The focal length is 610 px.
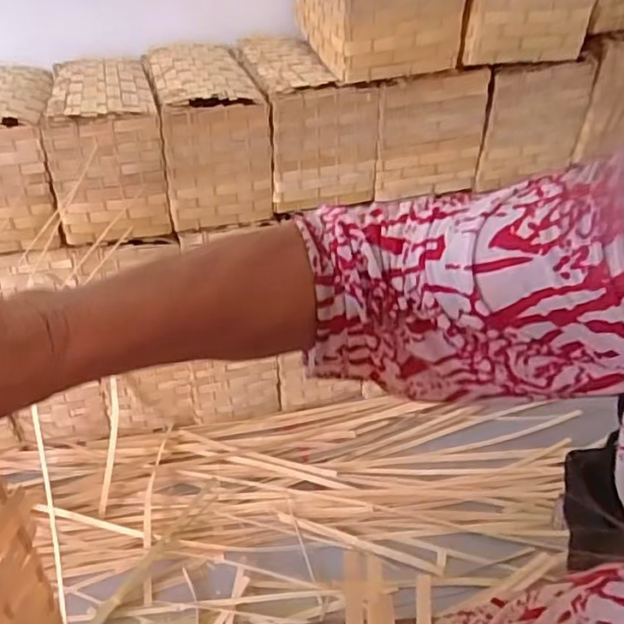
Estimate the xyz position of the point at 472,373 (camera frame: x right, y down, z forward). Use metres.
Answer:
(0.089, 0.036, 0.359)

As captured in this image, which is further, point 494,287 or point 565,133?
point 565,133

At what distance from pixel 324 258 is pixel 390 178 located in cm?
83.4

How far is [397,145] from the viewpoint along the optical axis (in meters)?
1.108

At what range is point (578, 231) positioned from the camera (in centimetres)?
28.6

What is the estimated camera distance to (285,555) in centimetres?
99.7

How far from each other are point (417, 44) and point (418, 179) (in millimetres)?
228

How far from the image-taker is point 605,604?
11.32 inches

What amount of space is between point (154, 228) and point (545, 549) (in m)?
0.847

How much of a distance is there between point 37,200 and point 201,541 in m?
0.643

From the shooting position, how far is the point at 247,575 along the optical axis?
0.954 m

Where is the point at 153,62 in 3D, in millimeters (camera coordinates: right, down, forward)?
(-314, -485, 1212)

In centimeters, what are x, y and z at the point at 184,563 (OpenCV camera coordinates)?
(-21.6, 42.7, 97.6)

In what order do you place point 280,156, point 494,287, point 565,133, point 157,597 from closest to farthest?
point 494,287 < point 157,597 < point 280,156 < point 565,133

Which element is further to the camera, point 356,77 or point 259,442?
point 259,442

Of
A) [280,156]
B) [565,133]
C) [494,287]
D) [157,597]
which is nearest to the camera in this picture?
[494,287]

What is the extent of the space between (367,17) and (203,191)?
35.5 cm

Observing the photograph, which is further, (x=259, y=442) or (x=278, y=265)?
(x=259, y=442)

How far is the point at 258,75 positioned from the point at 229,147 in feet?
0.627

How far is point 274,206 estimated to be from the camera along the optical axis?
43.09 inches

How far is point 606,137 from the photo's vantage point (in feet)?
3.832

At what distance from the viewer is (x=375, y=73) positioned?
3.279 ft

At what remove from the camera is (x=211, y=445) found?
1.205 m
